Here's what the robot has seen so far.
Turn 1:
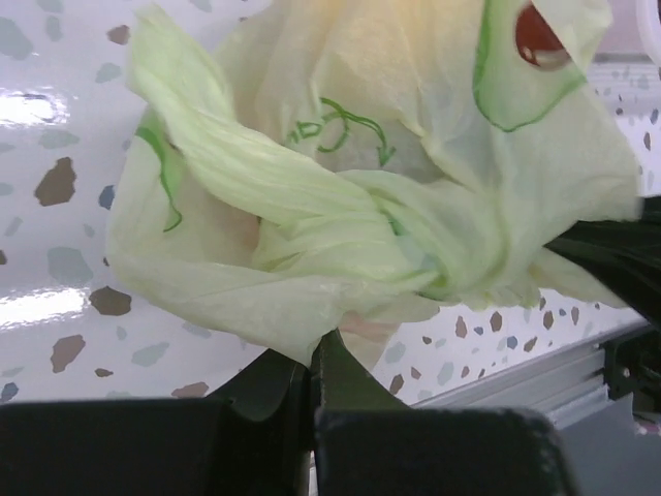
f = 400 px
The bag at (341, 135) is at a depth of 15.4 cm.
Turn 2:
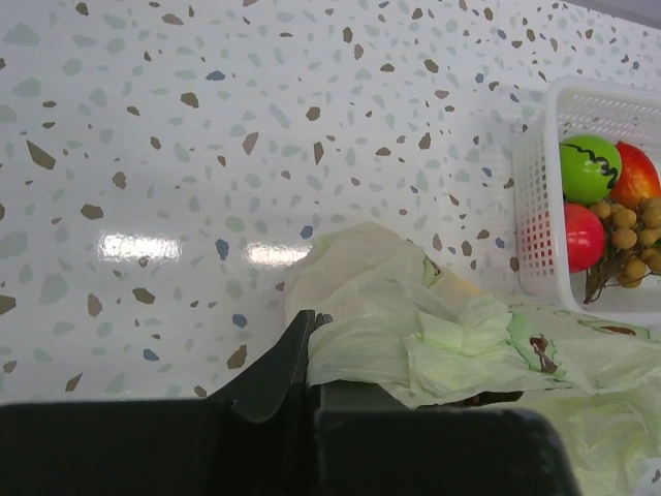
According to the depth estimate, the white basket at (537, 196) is 45.3 cm from the camera.
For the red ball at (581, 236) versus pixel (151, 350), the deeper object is the red ball at (581, 236).
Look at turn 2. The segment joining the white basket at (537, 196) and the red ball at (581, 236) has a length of 6.3 cm.
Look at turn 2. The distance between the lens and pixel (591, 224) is 43.6 cm.
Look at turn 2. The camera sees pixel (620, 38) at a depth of 61.1 cm.
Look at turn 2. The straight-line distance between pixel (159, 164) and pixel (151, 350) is 18.0 cm.
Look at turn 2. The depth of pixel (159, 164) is 39.6 cm.
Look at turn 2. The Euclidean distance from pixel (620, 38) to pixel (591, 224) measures 37.8 cm.
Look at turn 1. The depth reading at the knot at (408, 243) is 13.4 cm.
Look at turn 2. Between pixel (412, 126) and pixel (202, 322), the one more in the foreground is pixel (202, 322).
